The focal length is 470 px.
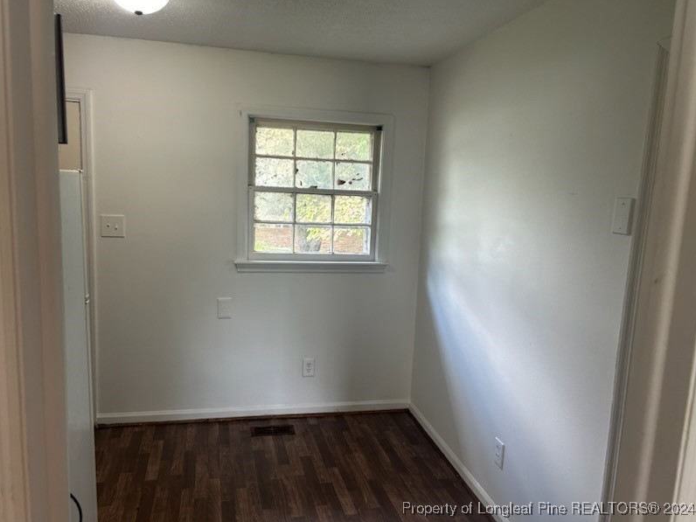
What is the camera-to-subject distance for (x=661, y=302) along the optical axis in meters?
0.56

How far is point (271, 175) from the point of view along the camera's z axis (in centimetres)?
294

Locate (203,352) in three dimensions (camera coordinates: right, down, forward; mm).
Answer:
(-909, 577, 2936)

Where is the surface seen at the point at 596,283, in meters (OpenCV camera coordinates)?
(0.84, 0.08, 1.58)

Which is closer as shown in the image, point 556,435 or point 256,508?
point 556,435

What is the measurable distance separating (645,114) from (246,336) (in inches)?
94.3

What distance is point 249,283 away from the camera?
2.94 meters

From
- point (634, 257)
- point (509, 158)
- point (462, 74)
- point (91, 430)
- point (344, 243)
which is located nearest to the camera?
point (634, 257)

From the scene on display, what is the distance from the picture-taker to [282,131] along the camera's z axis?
2925mm

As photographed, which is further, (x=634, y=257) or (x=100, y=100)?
(x=100, y=100)

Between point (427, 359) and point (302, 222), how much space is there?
3.92ft

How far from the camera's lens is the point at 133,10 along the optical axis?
198 centimetres

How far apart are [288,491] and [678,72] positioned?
234 cm

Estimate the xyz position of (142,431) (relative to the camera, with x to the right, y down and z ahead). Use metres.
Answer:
(-1.24, 1.03, 2.83)

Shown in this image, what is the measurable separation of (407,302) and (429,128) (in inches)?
45.6

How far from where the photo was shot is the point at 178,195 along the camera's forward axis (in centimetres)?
277

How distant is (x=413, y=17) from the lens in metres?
2.16

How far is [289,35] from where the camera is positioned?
2.45 meters

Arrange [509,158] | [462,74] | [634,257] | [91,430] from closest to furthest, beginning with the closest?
[634,257]
[91,430]
[509,158]
[462,74]

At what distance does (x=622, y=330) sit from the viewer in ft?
4.82

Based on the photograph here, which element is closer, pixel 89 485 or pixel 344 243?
pixel 89 485

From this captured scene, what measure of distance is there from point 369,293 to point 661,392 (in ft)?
8.46

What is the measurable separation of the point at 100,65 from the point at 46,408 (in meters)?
2.65
